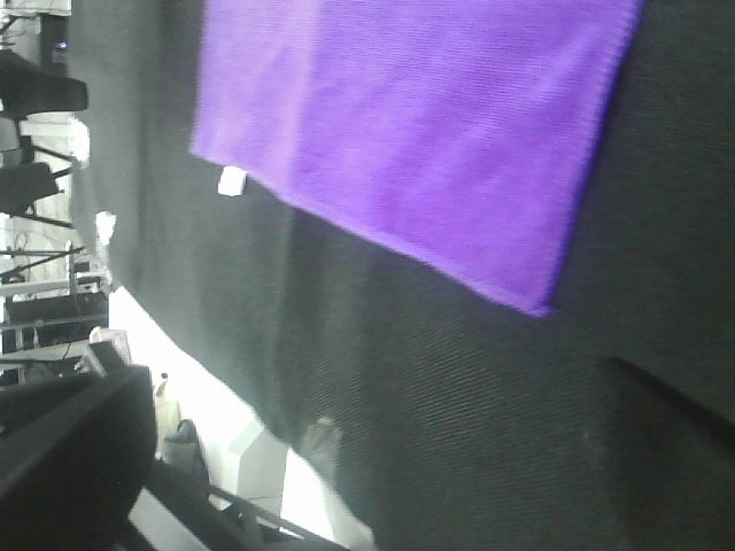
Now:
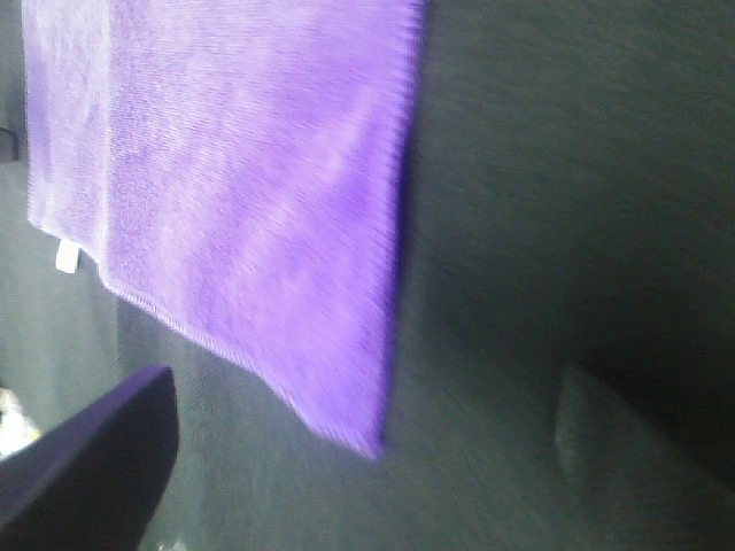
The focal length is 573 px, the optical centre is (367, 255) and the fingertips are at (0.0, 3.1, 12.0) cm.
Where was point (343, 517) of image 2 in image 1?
[501, 371]
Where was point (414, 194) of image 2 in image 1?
[623, 106]
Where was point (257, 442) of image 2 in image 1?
[421, 321]
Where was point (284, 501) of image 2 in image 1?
[442, 364]
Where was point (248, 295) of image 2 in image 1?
[433, 199]
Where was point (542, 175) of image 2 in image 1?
out of view
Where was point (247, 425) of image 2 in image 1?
[411, 309]
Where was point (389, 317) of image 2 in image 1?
[576, 205]
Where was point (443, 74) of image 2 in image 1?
[665, 13]
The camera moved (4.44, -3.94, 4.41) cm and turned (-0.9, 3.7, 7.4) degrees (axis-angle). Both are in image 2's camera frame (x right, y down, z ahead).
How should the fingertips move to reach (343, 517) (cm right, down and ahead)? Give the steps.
In image 1: (501, 371)
Lens distortion: small
Without the rotation = (501, 371) rotated by (0.9, -3.7, -7.4) degrees = (475, 345)
Disparity in y = 345 − 517 = -172 px
Pixels from centre = 345 − 255 = 90 px
Depth = (focal length × move down − pixels from centre × move ahead) ÷ disparity = (573 × (-3.94) − 90 × 4.41) ÷ (-172) = (-2257.62 − 396.9) ÷ (-172) = -2654.52 ÷ (-172) = 15.4 cm
Right of the camera = (x − centre x) × depth ÷ focal length = (343 − 367) × 15.4 ÷ 573 = -0.6 cm
Down from the camera = (y − centre y) × depth ÷ focal length = (517 − 255) × 15.4 ÷ 573 = 7.0 cm
Offset = (right, down, depth) − fingertips = (-0.6, 7.0, 15.4) − (0.0, 3.1, 12.0) = (-0.6, 3.9, 3.4) cm
Would closing now pinch that exact spot? no
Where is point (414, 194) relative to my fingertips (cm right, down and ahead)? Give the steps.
In image 1: (623, 106)
Lens distortion: small
Without the rotation = (623, 106) rotated by (0.9, -3.7, -7.4) degrees = (560, 71)
Disparity in x = 560 − 414 = 146 px
Pixels from centre = 560 − 367 = 193 px
Depth = (focal length × move right − pixels from centre × move ahead) ÷ disparity = (573 × 4.44 − 193 × 4.41) ÷ 146 = (2544.12 − 851.13) ÷ 146 = 1692.99 ÷ 146 = 11.6 cm
Right of the camera = (x − centre x) × depth ÷ focal length = (414 − 367) × 11.6 ÷ 573 = 1.0 cm
Down from the camera = (y − centre y) × depth ÷ focal length = (194 − 255) × 11.6 ÷ 573 = -1.2 cm
Offset = (right, down, depth) − fingertips = (1.0, -1.2, 11.6) − (0.0, 3.1, 12.0) = (1.0, -4.3, -0.4) cm
Would closing now pinch that exact spot? no
